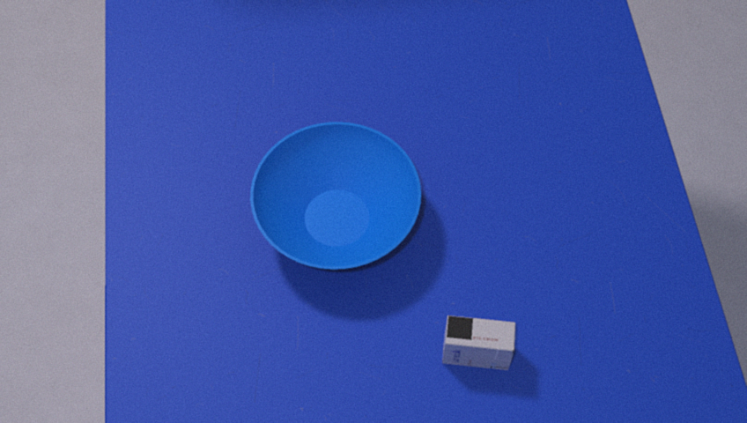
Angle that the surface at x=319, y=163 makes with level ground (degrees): 43
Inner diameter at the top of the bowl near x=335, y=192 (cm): 17
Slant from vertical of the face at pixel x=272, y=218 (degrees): 44
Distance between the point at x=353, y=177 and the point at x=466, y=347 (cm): 24
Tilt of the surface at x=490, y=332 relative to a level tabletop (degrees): 0
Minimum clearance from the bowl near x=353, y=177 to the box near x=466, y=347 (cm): 9
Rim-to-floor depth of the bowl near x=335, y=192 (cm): 5
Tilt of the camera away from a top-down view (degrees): 30
